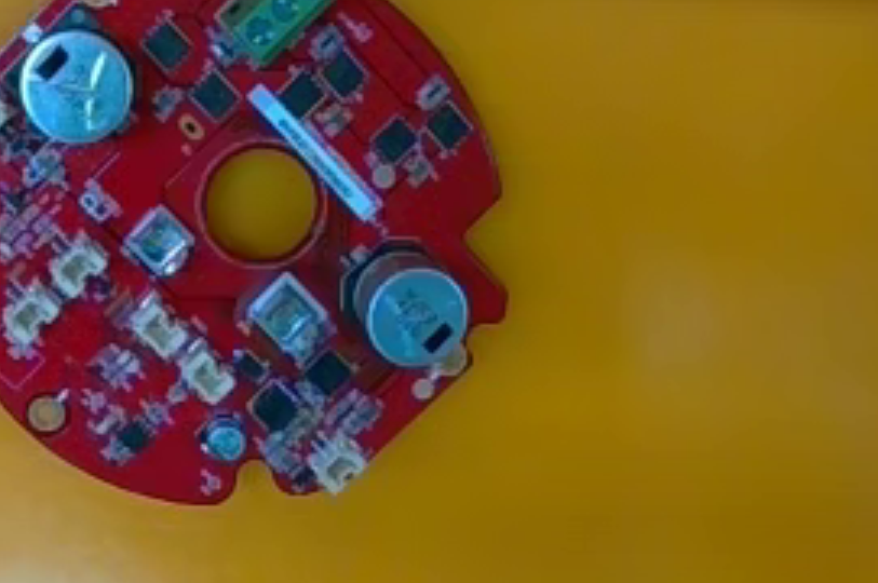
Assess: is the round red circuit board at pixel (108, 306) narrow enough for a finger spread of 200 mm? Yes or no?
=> yes
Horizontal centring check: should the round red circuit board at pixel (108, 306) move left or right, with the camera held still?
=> right
